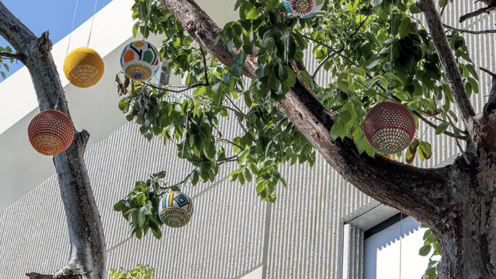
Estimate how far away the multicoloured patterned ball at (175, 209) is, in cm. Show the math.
Edges: (175, 191), (175, 227)
Actual size ≈ 17.1 cm
Apparent size = 227 − 191 = 36 px
Focal length ≈ 870 px
Depth = focal length × actual size ÷ apparent size = 870 × 17.1 ÷ 36 = 413.3 cm
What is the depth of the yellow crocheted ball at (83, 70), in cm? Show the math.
Edges: (63, 67), (104, 67)
Actual size ≈ 18.9 cm
Apparent size = 104 − 63 = 41 px
Depth = focal length × actual size ÷ apparent size = 870 × 18.9 ÷ 41 = 401.0 cm
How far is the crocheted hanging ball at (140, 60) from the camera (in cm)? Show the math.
Edges: (140, 39), (140, 81)
Actual size ≈ 19.7 cm
Apparent size = 81 − 39 = 42 px
Depth = focal length × actual size ÷ apparent size = 870 × 19.7 ÷ 42 = 408.1 cm
